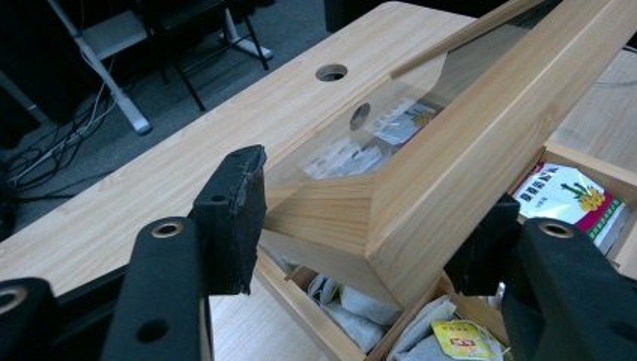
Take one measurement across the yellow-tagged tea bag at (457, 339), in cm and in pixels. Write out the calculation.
True size ≈ 2.7 cm
Opposite edges: (439, 339), (484, 339)
Size in pixels = 484 - 439 = 45 px
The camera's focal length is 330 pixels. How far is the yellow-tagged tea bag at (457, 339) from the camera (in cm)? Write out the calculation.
Distance = focal length · true size / size in pixels = 330 · 2.7 / 45 = 19.8 cm
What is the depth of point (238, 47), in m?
2.036
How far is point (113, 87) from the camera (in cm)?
172.9
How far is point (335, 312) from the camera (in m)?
0.214
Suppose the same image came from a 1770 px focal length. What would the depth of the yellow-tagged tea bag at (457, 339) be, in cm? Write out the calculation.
Distance = focal length · true size / size in pixels = 1770 · 2.7 / 45 = 106.2 cm
